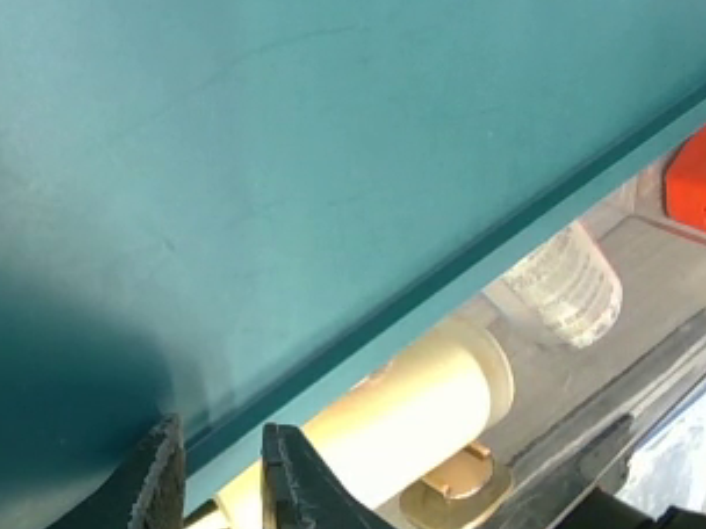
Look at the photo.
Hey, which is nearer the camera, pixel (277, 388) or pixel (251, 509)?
pixel (277, 388)

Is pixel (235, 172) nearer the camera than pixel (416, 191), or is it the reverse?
pixel (235, 172)

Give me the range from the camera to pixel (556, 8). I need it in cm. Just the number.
18.2

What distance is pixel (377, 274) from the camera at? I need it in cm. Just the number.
17.1

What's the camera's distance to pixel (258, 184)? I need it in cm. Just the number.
14.0

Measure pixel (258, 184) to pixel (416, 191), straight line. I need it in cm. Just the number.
4.0

